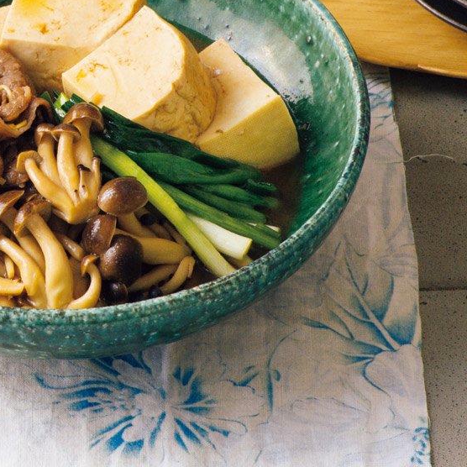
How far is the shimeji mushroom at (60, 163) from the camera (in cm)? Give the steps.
Edge pixels: (76, 104), (75, 223)
Actual span ~ 4.1 cm
Span in the image = sqrt((76 - 75)**2 + (223 - 104)**2) = 119 px
Focal length ~ 2780 px
Depth = focal length * actual span / span in the image = 2780 * 4.1 / 119 = 95.8 cm
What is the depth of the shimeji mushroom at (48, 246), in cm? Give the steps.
Edge pixels: (27, 202), (63, 308)
Actual span ~ 3.8 cm
Span in the image = sqrt((63 - 27)**2 + (308 - 202)**2) = 112 px
Depth = focal length * actual span / span in the image = 2780 * 3.8 / 112 = 94.3 cm
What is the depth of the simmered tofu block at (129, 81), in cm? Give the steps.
Edge pixels: (71, 67), (208, 126)
Actual span ~ 5.3 cm
Span in the image = sqrt((208 - 71)**2 + (126 - 67)**2) = 149 px
Depth = focal length * actual span / span in the image = 2780 * 5.3 / 149 = 98.9 cm
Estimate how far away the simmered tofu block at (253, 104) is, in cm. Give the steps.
Edge pixels: (198, 53), (298, 153)
Actual span ~ 5.0 cm
Span in the image = sqrt((298 - 198)**2 + (153 - 53)**2) = 141 px
Depth = focal length * actual span / span in the image = 2780 * 5.0 / 141 = 98.6 cm
